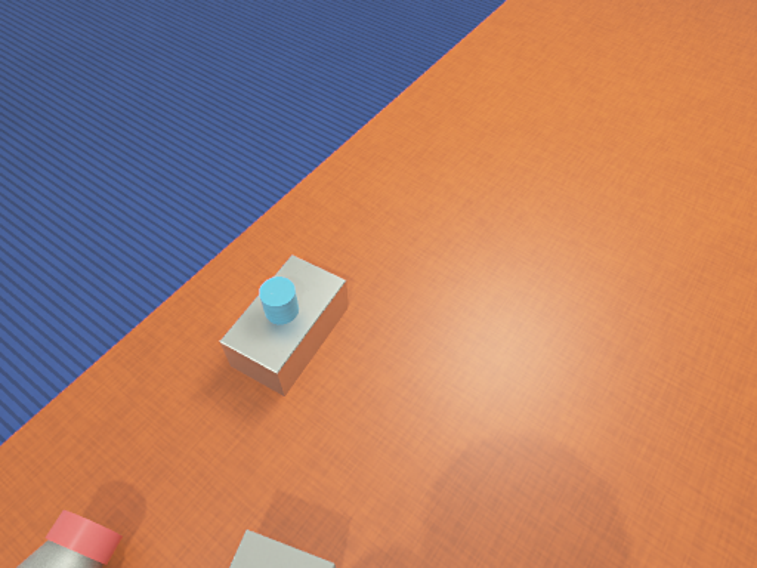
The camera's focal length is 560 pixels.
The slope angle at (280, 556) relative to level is 0 deg.
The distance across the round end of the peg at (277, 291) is 0.8 inches.
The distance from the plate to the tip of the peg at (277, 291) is 0.8 inches.
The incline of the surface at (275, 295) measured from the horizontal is 0 deg.
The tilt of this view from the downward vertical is 35 deg.
